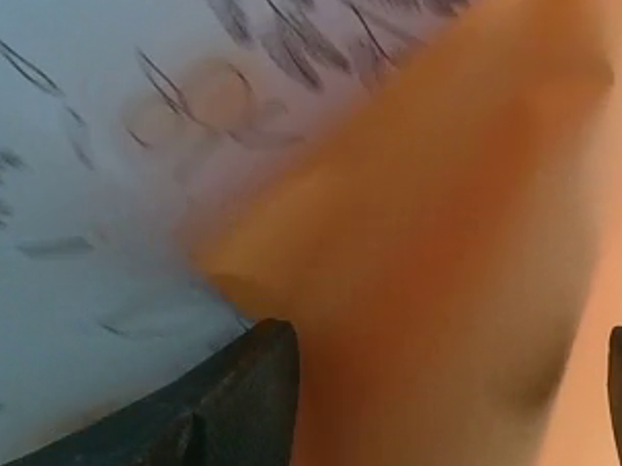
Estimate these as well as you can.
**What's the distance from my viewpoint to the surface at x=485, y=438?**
18.7 centimetres

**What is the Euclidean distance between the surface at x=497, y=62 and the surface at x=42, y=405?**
10.3 centimetres

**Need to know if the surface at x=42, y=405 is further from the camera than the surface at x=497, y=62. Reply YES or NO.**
NO

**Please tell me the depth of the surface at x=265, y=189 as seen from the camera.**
14.3 centimetres

